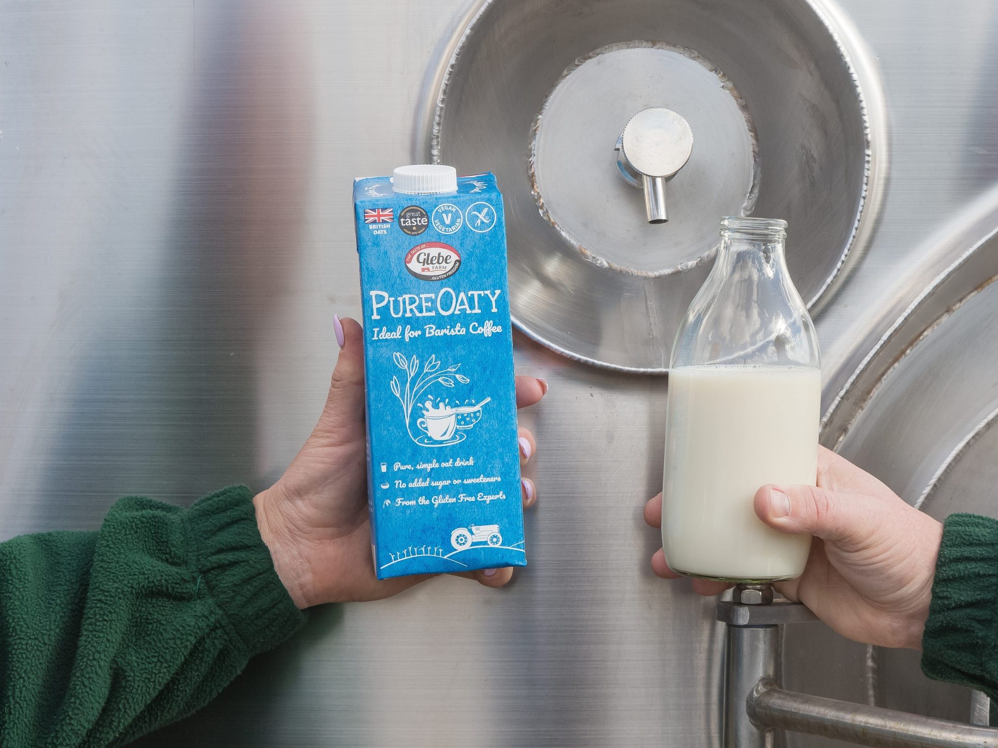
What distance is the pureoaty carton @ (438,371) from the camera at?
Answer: ~25.0in
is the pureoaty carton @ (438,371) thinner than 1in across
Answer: no
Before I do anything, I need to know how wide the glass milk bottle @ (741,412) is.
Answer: ~3.0in
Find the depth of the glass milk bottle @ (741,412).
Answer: ~25.7in
